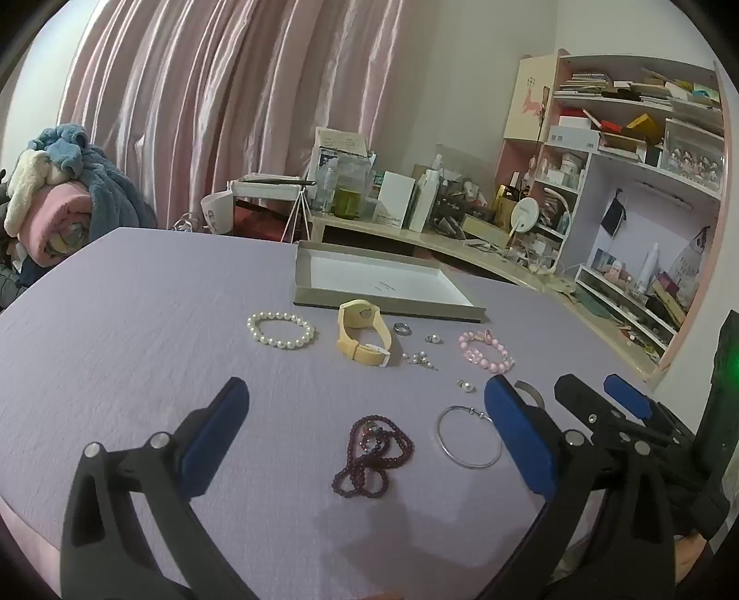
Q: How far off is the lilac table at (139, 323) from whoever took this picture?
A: It's 240 millimeters away.
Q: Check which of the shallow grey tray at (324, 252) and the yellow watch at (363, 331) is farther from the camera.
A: It would be the shallow grey tray.
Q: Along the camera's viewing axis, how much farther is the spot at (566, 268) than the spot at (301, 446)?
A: About 755 millimeters.
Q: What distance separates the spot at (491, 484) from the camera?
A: The spot at (491, 484) sits about 183 millimeters away.
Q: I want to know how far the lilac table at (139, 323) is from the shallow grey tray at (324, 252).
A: Around 348 millimeters, point to point.
